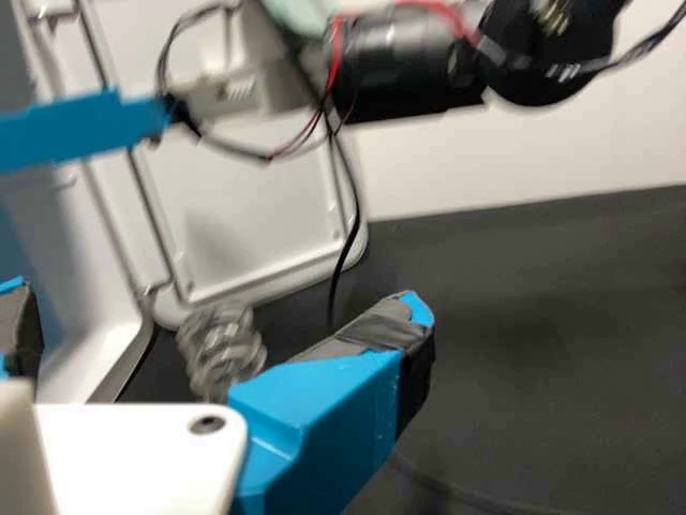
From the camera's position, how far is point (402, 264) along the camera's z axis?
0.569 meters

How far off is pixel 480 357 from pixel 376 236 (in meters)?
0.315

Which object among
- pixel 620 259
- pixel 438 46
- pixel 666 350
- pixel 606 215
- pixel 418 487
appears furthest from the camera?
pixel 606 215

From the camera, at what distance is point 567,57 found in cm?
20.3

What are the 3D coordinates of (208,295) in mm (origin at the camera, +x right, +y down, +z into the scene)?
(-145, 40, 525)

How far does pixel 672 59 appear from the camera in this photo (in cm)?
57.9

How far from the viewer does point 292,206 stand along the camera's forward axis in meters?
0.548

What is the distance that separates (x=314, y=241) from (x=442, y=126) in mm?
241

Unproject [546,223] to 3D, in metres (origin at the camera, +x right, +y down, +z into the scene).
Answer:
(0.253, -0.044, 0.594)

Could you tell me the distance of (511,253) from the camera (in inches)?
21.10

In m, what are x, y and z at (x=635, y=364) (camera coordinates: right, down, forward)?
(0.204, 0.073, 0.337)

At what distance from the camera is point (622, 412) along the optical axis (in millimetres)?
300

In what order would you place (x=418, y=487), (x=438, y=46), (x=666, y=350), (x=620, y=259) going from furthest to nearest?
1. (x=620, y=259)
2. (x=666, y=350)
3. (x=418, y=487)
4. (x=438, y=46)

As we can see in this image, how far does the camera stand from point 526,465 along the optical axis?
0.278 meters

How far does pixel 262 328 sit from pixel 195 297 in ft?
0.278

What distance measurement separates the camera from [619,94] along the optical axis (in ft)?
1.977

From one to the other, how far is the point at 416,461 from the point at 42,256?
1.280ft

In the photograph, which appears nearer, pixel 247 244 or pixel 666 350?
pixel 666 350

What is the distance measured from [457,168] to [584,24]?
18.66 inches

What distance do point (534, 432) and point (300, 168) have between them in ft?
1.174

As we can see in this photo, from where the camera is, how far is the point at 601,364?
0.343 metres

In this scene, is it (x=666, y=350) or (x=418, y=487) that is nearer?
(x=418, y=487)

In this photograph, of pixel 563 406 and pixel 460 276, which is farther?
pixel 460 276
